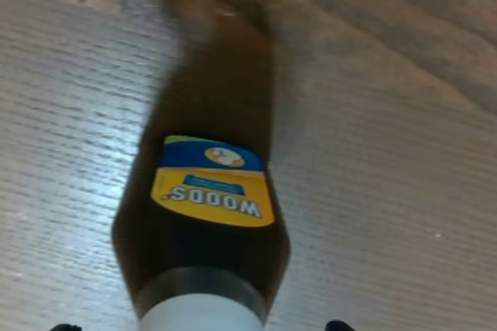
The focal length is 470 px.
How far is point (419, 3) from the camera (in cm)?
16.0
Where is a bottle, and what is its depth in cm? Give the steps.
Pixel: (202, 238)
Opposite edges: (127, 286), (277, 286)
Size in pixels = 277 - 127 = 150 px
Real size ≈ 3.8 cm
Distance = focal length · real size / size in pixels = 470 · 3.8 / 150 = 11.9 cm
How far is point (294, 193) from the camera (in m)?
0.194
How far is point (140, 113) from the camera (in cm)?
18.0
